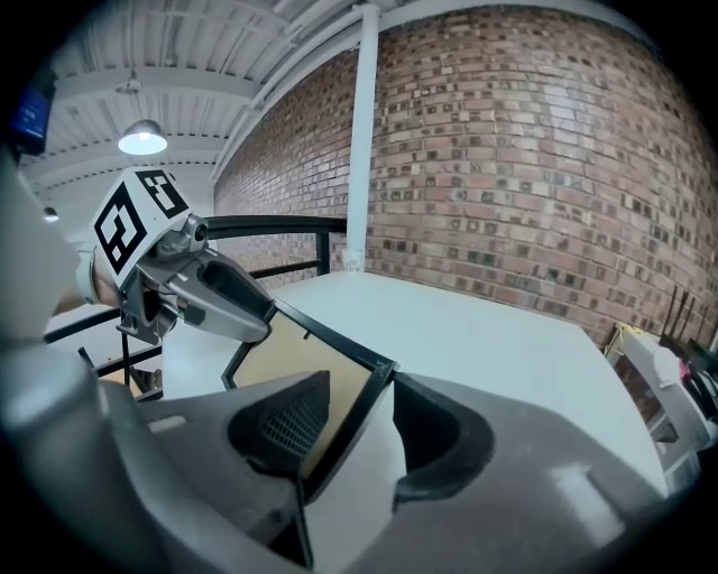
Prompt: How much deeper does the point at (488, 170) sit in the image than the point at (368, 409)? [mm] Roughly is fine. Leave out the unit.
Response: 380

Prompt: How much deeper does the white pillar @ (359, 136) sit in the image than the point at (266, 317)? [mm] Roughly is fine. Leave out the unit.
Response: 427

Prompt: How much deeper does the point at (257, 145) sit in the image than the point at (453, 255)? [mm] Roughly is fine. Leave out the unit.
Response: 813

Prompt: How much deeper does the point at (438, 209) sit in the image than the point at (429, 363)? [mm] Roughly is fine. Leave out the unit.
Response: 441

